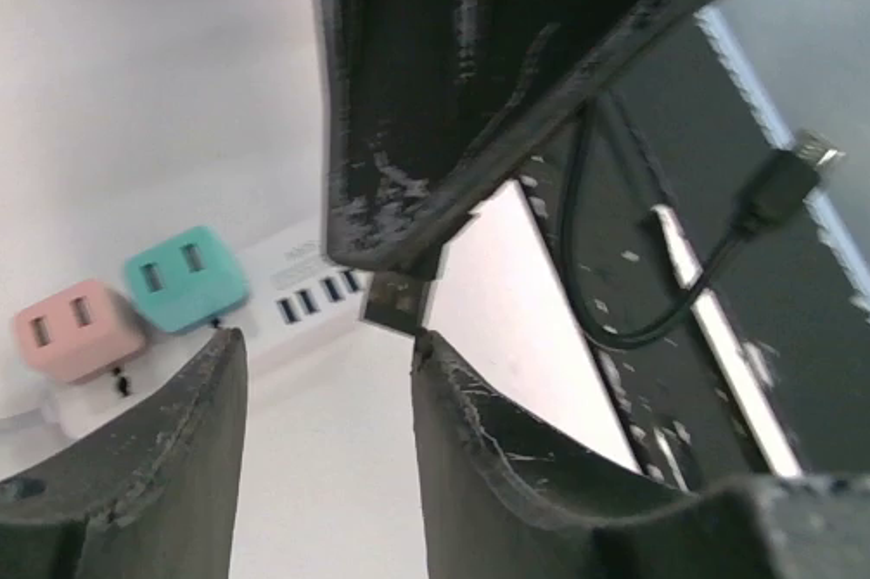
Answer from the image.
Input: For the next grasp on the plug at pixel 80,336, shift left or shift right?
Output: left
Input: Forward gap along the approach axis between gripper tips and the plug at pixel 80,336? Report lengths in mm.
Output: 82mm
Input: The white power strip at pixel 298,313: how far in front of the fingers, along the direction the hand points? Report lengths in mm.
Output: 111mm
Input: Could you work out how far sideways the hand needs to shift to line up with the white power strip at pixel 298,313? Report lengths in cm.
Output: left 1.5cm
